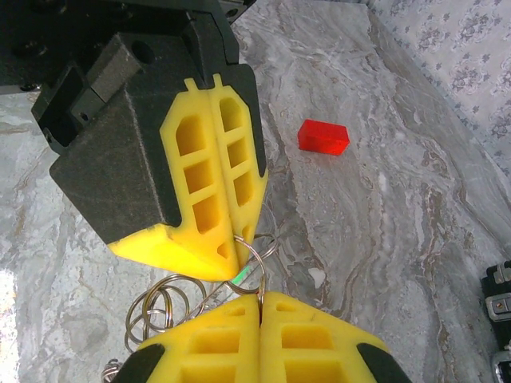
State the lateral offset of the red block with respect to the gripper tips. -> Right by 84 millimetres
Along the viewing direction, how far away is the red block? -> About 399 millimetres
